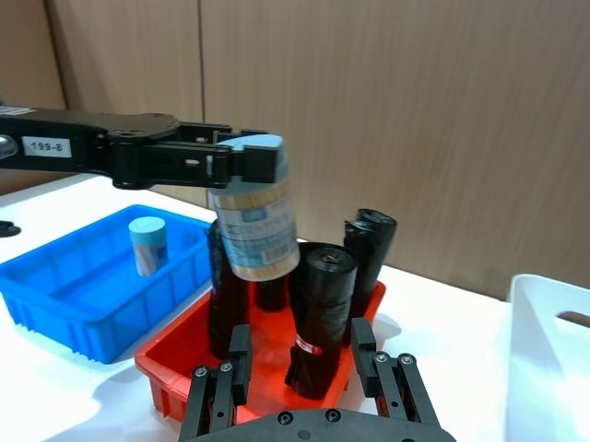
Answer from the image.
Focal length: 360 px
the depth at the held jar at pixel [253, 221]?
Somewhere near 21.0 cm.

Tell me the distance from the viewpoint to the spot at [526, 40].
It's 42.5 cm away.

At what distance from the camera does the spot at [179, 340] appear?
About 36.4 cm.

